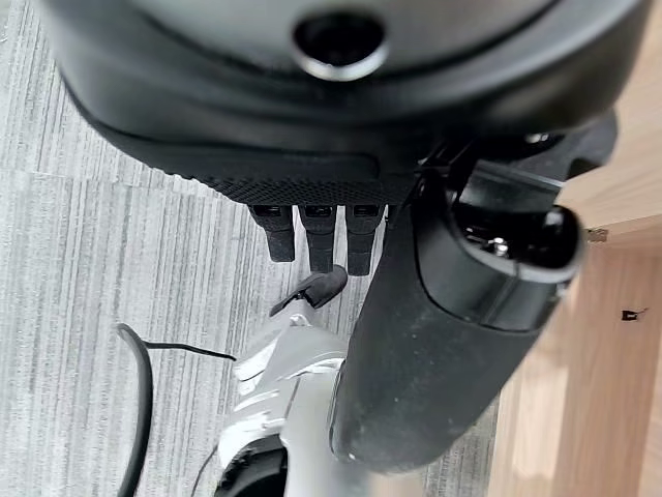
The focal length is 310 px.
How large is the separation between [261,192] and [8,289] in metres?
0.822

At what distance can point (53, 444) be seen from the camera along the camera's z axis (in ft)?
1.991

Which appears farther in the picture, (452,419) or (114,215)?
(114,215)

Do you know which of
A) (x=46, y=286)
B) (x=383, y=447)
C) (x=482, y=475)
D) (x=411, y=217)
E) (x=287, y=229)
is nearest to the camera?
(x=411, y=217)

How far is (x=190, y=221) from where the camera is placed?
64.9 centimetres

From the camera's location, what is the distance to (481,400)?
6.9cm

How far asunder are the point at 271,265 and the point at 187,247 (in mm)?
173

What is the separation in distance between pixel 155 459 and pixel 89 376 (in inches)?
8.37

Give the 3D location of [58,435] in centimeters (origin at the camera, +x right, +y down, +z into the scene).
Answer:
(-57.0, 34.2, 60.8)

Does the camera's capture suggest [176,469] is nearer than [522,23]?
No

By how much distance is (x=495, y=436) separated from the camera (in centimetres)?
74.2

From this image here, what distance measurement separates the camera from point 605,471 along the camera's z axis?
671mm

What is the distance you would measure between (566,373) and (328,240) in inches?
29.64

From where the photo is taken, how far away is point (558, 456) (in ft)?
2.245

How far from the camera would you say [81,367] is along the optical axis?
2.033ft

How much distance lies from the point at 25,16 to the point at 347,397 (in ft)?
3.212

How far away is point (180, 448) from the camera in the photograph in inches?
25.26

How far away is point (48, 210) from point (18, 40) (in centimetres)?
34.6

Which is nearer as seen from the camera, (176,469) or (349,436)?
(349,436)

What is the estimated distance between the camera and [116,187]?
2.063ft

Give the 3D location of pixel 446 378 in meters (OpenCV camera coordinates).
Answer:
(0.020, 0.024, 0.065)

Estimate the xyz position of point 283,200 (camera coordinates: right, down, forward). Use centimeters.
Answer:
(-1.9, -1.9, 9.5)

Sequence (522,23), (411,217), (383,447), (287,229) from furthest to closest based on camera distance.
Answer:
1. (287,229)
2. (383,447)
3. (411,217)
4. (522,23)
